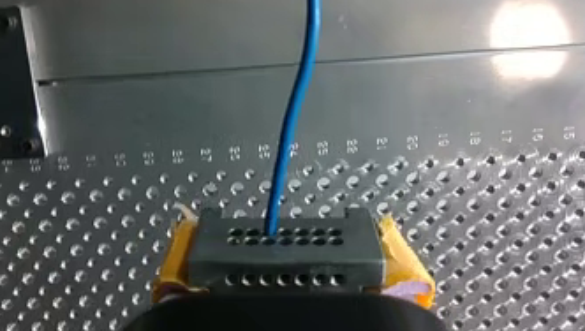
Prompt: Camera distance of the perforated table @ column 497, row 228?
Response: 37.0 cm or so.

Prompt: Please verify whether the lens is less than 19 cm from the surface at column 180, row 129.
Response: No

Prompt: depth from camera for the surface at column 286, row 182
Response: Maybe 36.5 cm.

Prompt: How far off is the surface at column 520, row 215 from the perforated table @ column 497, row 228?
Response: ~1.8 cm

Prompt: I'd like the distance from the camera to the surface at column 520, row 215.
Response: Close to 37.0 cm.

